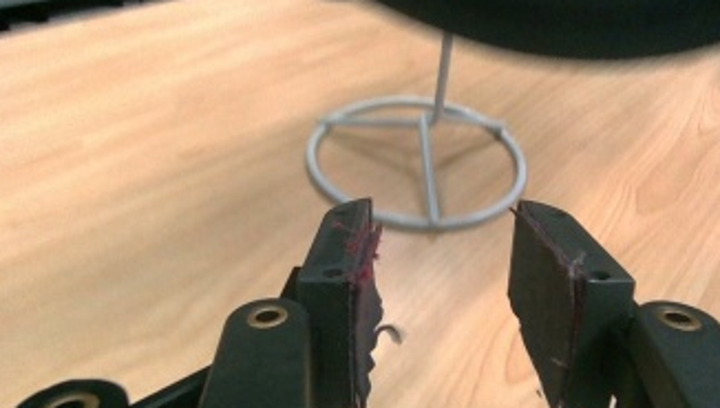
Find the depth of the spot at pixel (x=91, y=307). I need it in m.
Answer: 0.214 m.
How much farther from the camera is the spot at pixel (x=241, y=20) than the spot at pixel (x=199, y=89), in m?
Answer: 0.104 m.
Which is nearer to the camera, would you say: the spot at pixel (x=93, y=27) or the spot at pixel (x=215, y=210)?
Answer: The spot at pixel (x=215, y=210).
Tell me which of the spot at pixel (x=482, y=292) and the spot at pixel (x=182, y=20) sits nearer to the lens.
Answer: The spot at pixel (x=482, y=292).
